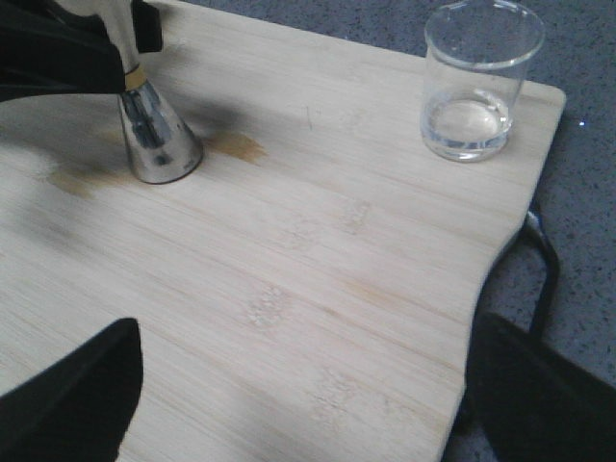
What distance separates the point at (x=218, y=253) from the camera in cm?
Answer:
22.2
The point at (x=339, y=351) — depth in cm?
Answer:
18.8
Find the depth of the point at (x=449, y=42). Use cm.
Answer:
21.0
